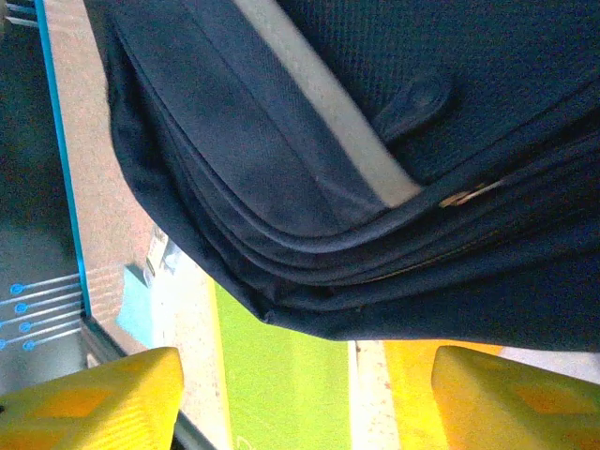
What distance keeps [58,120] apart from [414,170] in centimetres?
70.4

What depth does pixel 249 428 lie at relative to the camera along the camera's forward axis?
0.303 m

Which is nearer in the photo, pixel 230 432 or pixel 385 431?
pixel 385 431

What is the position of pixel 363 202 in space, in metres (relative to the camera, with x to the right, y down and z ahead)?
(0.018, -0.008, 0.107)

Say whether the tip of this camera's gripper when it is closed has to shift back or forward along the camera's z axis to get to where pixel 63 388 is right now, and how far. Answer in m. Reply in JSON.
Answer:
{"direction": "back", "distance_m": 0.022}

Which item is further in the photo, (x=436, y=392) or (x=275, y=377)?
(x=275, y=377)

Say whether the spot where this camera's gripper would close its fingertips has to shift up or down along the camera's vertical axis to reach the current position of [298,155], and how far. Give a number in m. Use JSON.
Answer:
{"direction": "up", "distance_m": 0.058}

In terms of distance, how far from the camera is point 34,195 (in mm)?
623

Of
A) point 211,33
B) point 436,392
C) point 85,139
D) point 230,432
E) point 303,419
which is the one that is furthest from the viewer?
point 85,139

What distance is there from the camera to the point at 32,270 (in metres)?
0.641

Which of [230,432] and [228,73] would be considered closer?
[228,73]

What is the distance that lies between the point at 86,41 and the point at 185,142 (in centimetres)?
38.7

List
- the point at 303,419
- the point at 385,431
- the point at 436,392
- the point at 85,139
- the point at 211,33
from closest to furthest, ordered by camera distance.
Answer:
the point at 436,392 < the point at 211,33 < the point at 385,431 < the point at 303,419 < the point at 85,139

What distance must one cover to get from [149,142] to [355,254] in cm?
12.7

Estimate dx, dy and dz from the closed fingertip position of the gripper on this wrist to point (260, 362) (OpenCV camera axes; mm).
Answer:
(-33, 66, 184)

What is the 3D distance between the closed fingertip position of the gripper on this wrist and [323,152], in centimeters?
6.1

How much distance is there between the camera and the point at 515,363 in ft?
0.254

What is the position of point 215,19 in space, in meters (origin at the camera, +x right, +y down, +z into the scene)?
(-0.030, -0.072, 0.125)

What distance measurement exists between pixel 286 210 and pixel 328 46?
53 mm

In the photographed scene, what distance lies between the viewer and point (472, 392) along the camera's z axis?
0.239 feet

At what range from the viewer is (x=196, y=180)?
6.30 inches

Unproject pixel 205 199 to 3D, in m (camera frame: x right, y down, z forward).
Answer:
(-0.041, -0.013, 0.159)

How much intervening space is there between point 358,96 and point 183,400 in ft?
1.337

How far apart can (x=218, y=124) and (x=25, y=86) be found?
2.103 ft

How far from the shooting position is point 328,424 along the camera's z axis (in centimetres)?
23.2

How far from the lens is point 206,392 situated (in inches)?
14.17

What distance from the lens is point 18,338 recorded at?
0.644 m
